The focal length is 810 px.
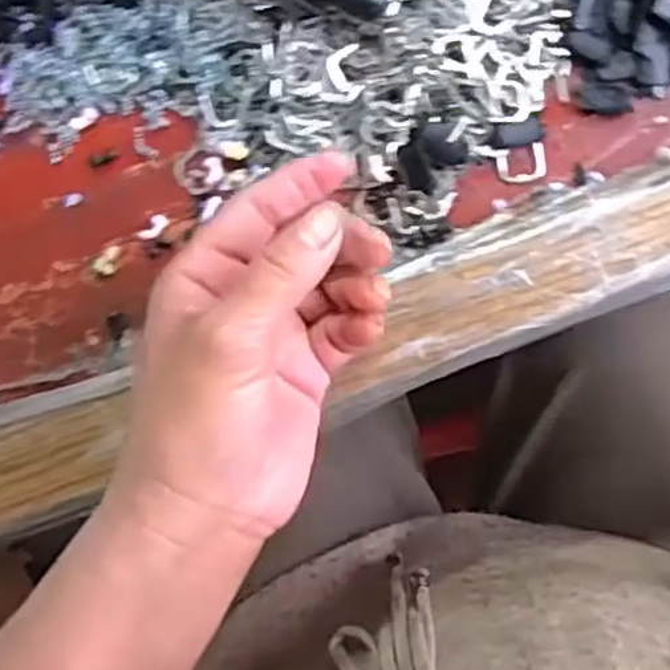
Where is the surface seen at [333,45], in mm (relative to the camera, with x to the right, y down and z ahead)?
(0, -123, 332)

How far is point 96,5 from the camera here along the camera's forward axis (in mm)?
340

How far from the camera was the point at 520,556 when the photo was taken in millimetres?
382

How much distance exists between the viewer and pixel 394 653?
0.33m

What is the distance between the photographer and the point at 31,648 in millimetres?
250

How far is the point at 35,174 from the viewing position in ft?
1.17

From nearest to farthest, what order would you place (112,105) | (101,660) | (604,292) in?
(101,660) → (604,292) → (112,105)

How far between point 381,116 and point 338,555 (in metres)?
0.23

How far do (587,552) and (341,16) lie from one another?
0.27 m

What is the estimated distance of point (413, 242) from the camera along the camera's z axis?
0.33m

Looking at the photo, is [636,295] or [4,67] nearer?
[636,295]

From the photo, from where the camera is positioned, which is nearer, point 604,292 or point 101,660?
point 101,660

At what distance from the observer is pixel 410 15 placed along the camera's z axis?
1.076ft

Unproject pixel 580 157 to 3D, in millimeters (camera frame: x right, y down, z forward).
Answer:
(103, -75, 327)

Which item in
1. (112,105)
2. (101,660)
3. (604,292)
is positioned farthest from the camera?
(112,105)

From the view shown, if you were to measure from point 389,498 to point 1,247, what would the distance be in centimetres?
24.8

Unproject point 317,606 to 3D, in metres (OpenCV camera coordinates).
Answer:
(-0.006, 0.128, 0.421)

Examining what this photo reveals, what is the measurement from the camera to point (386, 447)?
0.48 metres

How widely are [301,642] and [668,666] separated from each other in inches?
6.85

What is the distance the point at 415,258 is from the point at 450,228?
20 millimetres

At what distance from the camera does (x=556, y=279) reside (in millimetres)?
317

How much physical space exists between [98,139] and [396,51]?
0.428 feet

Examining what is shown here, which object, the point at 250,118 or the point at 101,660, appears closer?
the point at 101,660
